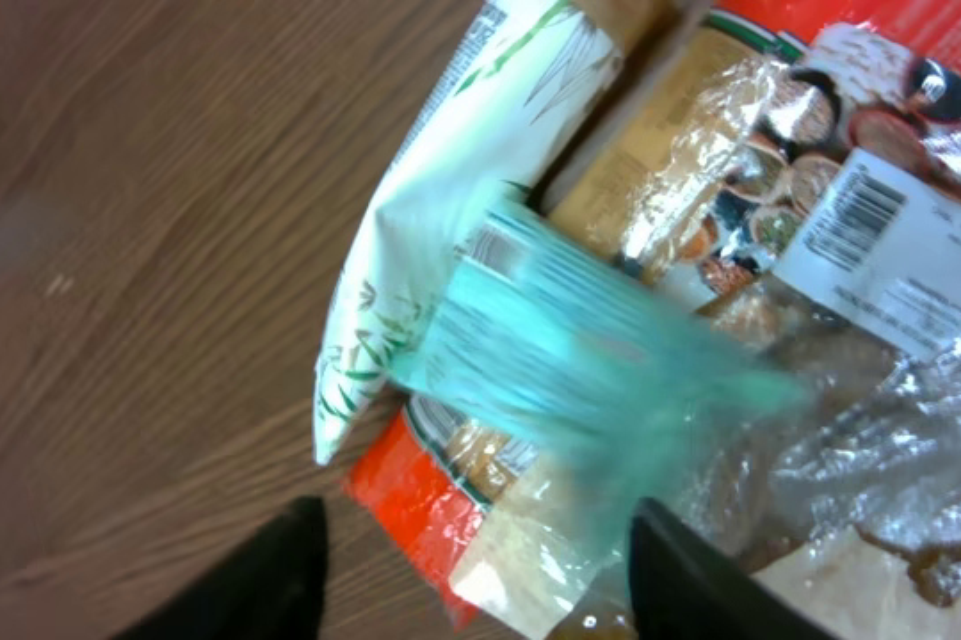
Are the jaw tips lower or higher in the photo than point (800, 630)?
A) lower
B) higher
B
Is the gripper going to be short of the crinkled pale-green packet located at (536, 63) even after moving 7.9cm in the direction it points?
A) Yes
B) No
A
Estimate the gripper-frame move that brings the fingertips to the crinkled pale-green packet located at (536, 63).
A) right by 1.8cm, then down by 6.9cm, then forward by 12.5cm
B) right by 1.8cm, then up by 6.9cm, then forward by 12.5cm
B
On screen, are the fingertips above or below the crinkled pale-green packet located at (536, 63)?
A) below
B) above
A
